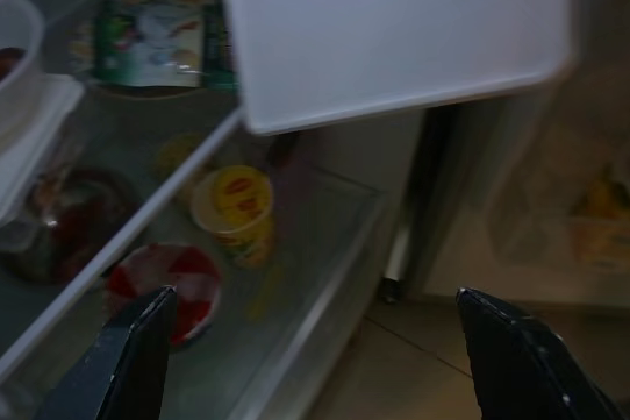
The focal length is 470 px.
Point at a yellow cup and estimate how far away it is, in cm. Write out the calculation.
Location: (233, 200)
Endpoints: (232, 166), (232, 260)
Apparent span = 260 - 166 = 94 px
Physical span ≈ 10.3 cm
Depth = focal length * physical span / apparent span = 470 * 10.3 / 94 = 51.5 cm
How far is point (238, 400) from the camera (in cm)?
48.6
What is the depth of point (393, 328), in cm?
86.1
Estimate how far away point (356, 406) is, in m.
0.803
